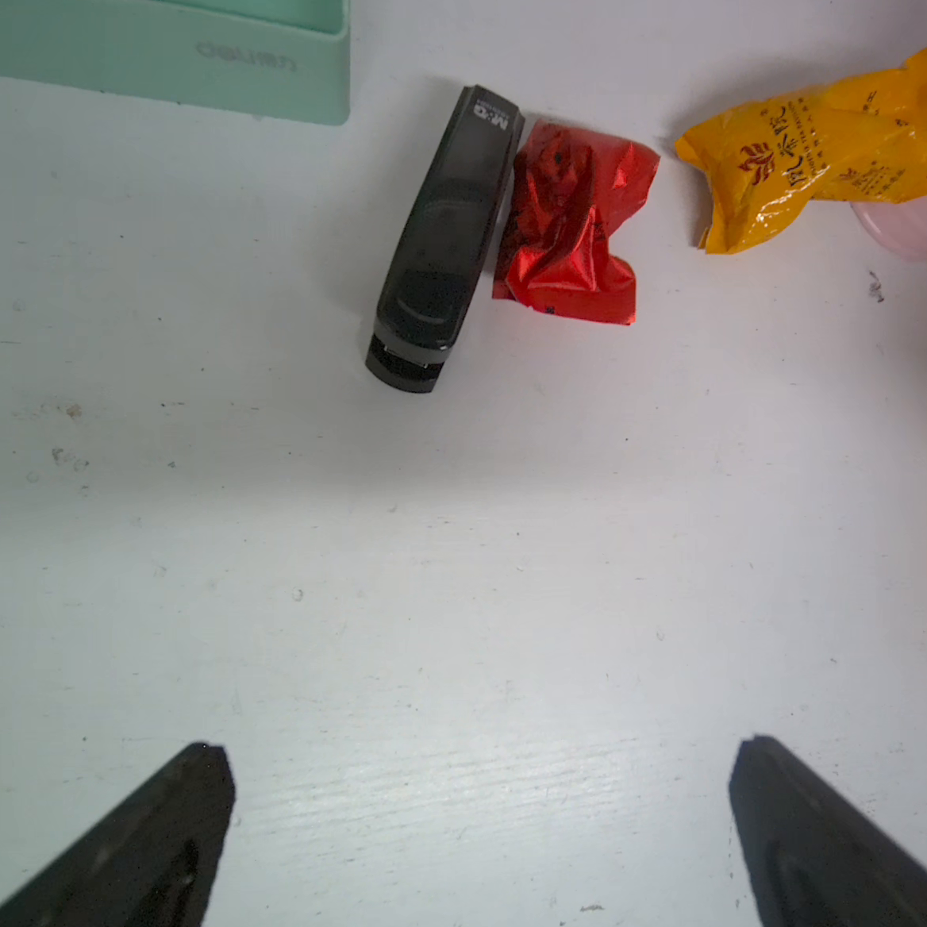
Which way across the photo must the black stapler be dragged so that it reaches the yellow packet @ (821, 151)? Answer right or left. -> right
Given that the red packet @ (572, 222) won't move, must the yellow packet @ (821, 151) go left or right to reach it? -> left
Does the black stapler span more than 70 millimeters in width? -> No
